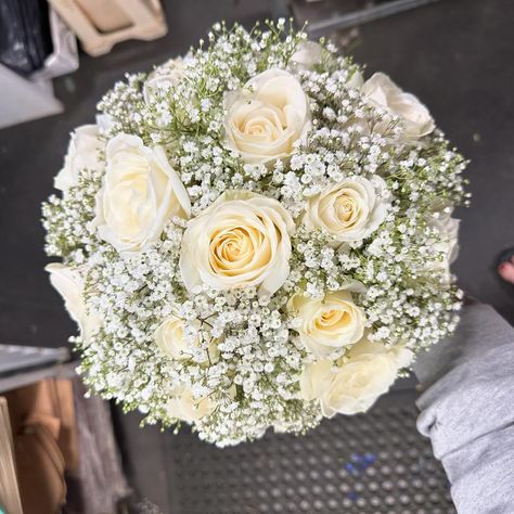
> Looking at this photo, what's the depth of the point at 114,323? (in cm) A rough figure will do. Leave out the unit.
54
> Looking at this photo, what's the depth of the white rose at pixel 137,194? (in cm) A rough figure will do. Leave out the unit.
52
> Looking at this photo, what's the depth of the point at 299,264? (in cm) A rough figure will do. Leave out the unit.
52
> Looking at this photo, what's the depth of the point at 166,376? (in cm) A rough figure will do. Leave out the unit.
55
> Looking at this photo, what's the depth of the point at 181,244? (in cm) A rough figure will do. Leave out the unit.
51
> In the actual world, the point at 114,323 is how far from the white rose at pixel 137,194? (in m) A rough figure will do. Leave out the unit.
0.08
